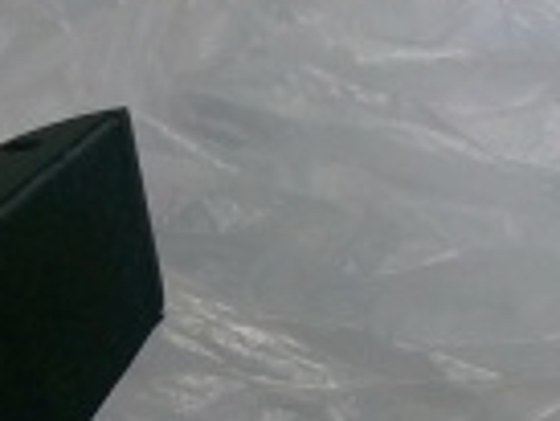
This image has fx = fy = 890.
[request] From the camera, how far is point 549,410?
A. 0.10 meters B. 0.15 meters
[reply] B.
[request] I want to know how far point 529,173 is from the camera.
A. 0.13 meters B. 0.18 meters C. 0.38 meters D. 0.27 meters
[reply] B.
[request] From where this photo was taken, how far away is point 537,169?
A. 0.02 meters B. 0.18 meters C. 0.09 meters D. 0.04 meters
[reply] B.
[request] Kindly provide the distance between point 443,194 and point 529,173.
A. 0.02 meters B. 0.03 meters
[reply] A.
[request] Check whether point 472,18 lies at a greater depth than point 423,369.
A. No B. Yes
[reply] B.
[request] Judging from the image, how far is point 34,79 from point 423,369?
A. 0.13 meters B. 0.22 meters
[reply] A.
